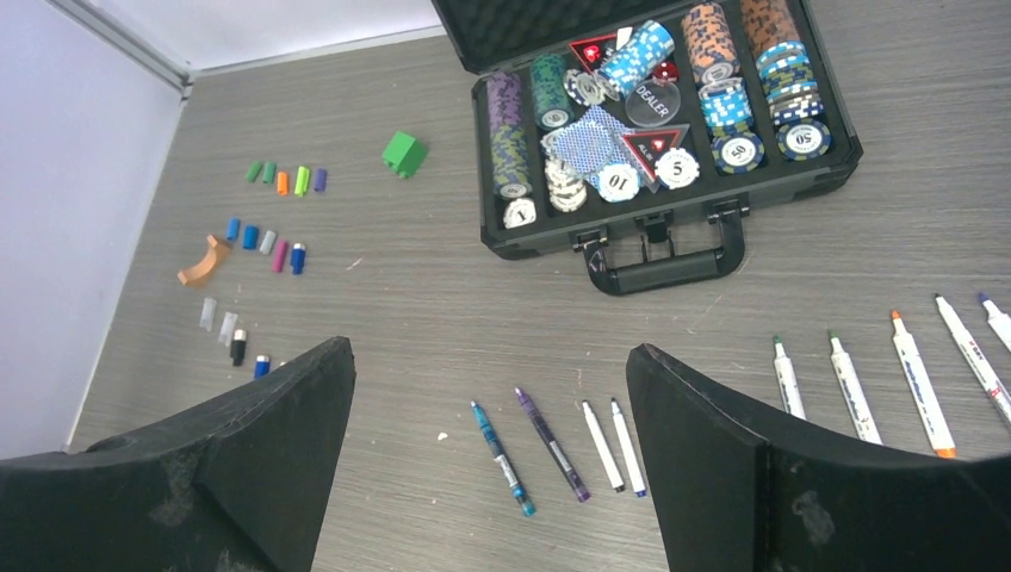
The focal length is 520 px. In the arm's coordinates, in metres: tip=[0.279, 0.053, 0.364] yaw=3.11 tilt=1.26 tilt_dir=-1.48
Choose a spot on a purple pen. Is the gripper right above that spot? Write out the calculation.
Purple pen: pixel (538, 422)
Where the gripper would land: (636, 443)
Offset right in the picture ≈ -0.089 m
Offset up in the picture ≈ 0.021 m
Picture right, in the arm's axes = (cos(yaw), sin(yaw)) = (cos(3.11), sin(3.11)) = (-1.000, 0.032)
Picture up, in the arm's axes = (-sin(yaw), cos(yaw)) = (-0.032, -1.000)
Move = offset right × picture right + offset up × picture up = -0.089 × (-1.000, 0.032) + 0.021 × (-0.032, -1.000) = (0.088, -0.024) m
New position = tip + move = (0.279, 0.053) + (0.088, -0.024) = (0.367, 0.029) m
Distance to move = √(0.088² + (-0.024)²) = 0.091 m
Lined up (within 0.02 m)? 0.091 ≥ 0.02, so no
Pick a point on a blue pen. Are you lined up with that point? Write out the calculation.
Blue pen: pixel (525, 501)
Where the gripper would land: (636, 443)
Offset right in the picture ≈ -0.105 m
Offset up in the picture ≈ -0.048 m
Picture right, in the arm's axes = (cos(yaw), sin(yaw)) = (cos(3.11), sin(3.11)) = (-1.000, 0.032)
Picture up, in the arm's axes = (-sin(yaw), cos(yaw)) = (-0.032, -1.000)
Move = offset right × picture right + offset up × picture up = -0.105 × (-1.000, 0.032) + (-0.048) × (-0.032, -1.000) = (0.107, 0.045) m
New position = tip + move = (0.279, 0.053) + (0.107, 0.045) = (0.386, 0.098) m
Distance to move = √(0.107² + 0.045²) = 0.116 m
Lined up (within 0.02 m)? 0.116 ≥ 0.02, so no
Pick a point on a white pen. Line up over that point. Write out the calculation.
White pen: pixel (935, 426)
Where the gripper would land: (636, 443)
Offset right in the picture ≈ 0.219 m
Offset up in the picture ≈ 0.003 m
Picture right, in the arm's axes = (cos(yaw), sin(yaw)) = (cos(3.11), sin(3.11)) = (-1.000, 0.032)
Picture up, in the arm's axes = (-sin(yaw), cos(yaw)) = (-0.032, -1.000)
Move = offset right × picture right + offset up × picture up = 0.219 × (-1.000, 0.032) + 0.003 × (-0.032, -1.000) = (-0.219, 0.004) m
New position = tip + move = (0.279, 0.053) + (-0.219, 0.004) = (0.060, 0.057) m
Distance to move = √((-0.219)² + 0.004²) = 0.219 m
Already lined up (within 0.02 m)? 0.219 ≥ 0.02, so no
